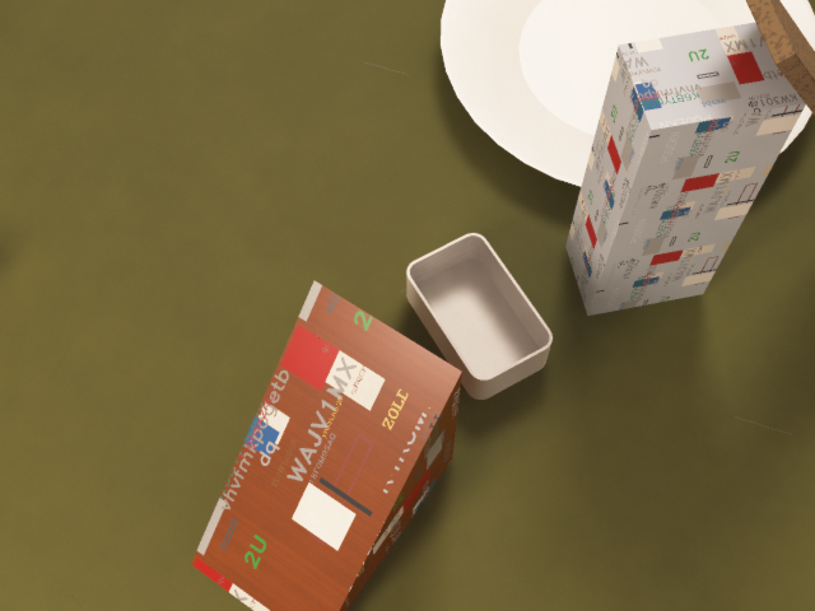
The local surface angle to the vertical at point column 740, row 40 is 90 deg.
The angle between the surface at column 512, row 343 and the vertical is 90 deg.
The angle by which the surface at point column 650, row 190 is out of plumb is 0 deg.
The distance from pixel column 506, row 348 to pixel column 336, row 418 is 131mm.
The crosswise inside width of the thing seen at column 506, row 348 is 44mm.
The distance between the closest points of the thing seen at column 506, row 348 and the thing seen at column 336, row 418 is 34mm.
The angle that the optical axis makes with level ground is 63 deg.
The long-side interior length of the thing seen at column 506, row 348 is 74mm.
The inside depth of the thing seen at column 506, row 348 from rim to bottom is 25mm.
